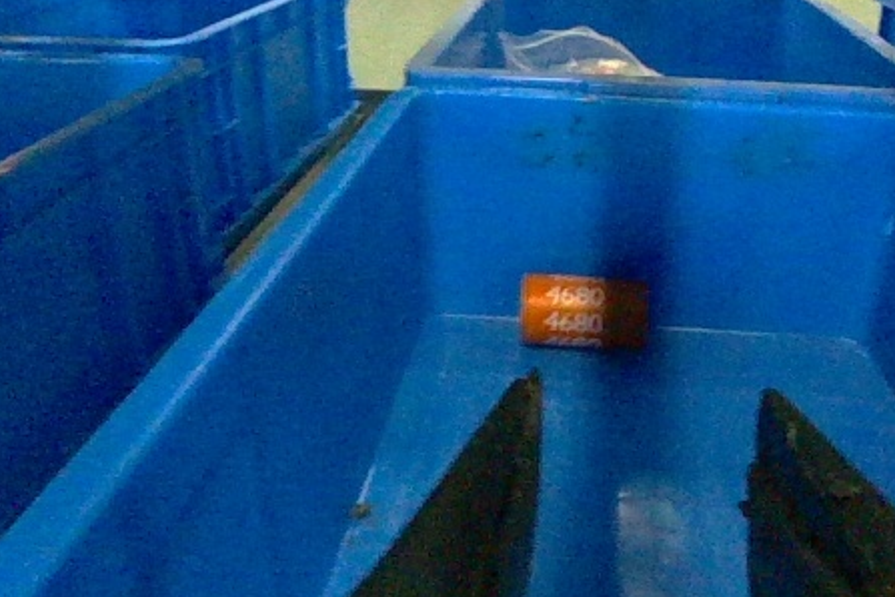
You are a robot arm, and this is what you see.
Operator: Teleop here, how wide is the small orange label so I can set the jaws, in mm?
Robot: Best guess: 44 mm.
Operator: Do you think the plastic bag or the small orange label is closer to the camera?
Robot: The small orange label, by the look of it.
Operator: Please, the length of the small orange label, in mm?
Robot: About 78 mm.
